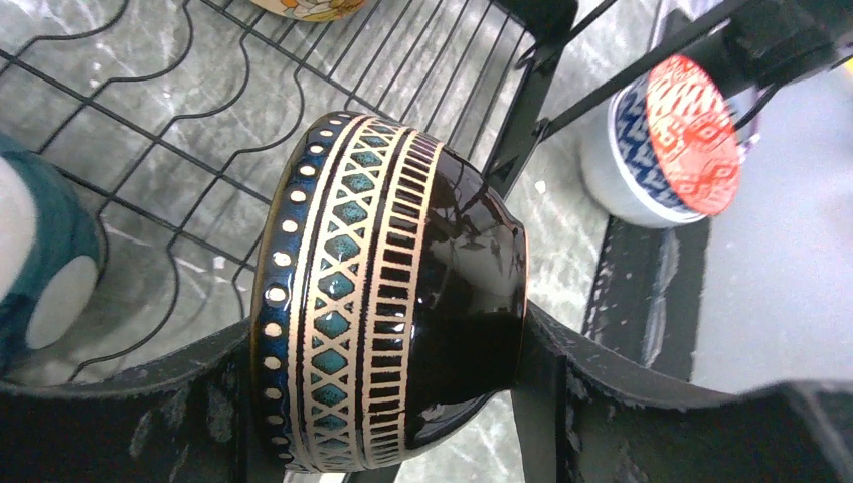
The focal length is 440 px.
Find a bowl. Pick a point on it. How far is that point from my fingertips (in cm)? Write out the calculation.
Where the fingertips would meet: at (407, 295), depth ≈ 14.9 cm
Bowl: at (389, 296), depth ≈ 9.2 cm
Ahead = object depth - fingertip depth = 9.2 - 14.9 = -5.7 cm
Right of the fingertips ≈ -0.1 cm
Down from the fingertips ≈ -0.6 cm
Distance = √(ahead² + right² + down²) = √((-5.7)² + (-0.1)² + (-0.6)²) = 5.7 cm
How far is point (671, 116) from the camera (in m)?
0.30
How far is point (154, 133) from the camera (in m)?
0.25
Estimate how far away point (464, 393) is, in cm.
10.7
